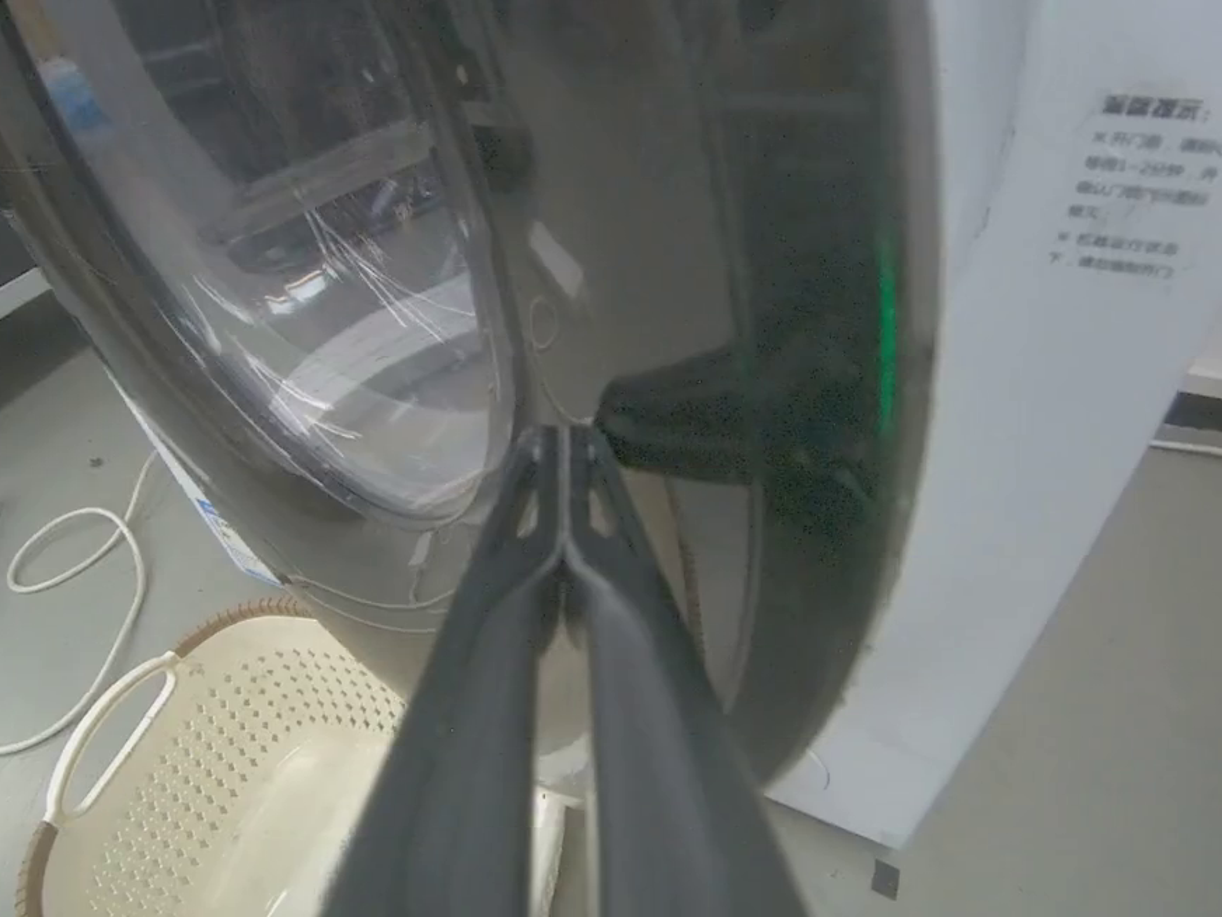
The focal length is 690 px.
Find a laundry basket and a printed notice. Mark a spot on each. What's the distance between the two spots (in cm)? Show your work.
Laundry basket: at (205, 830), depth ≈ 50.0 cm
Printed notice: at (1151, 157), depth ≈ 16.1 cm
Difference in the image plane ≈ 55.0 cm
Depth difference = 50.0 - 16.1 = 33.9 cm
Straight-line distance = √(difference in the image plane² + depth difference²) = √(55.0² + 33.9²) = 64.6 cm
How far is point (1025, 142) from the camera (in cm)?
17.2
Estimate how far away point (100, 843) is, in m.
0.423
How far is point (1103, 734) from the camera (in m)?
0.498
